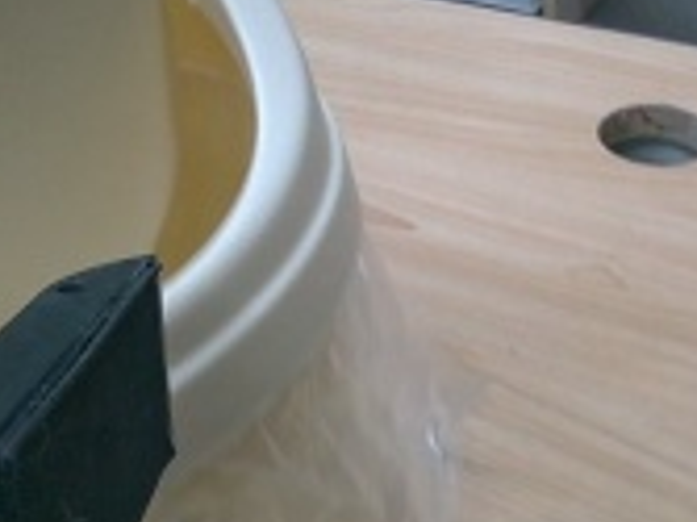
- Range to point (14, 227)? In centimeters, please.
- 14.5 cm.
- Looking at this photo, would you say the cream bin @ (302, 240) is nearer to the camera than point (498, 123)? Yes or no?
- Yes.
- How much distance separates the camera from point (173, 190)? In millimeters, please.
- 164 mm.
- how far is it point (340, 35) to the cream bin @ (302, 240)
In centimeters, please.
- 37.8 cm.
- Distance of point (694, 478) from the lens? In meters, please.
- 0.248 m.
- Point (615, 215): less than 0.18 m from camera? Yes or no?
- No.
